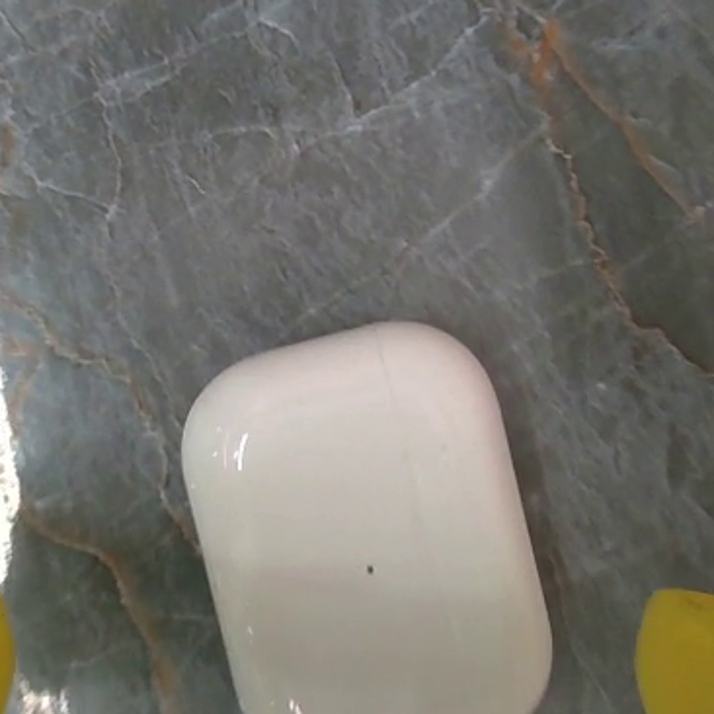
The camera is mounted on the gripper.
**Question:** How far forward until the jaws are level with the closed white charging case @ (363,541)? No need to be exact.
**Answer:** ~0.01 meters

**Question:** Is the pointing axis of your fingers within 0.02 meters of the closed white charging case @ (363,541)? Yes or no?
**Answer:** yes

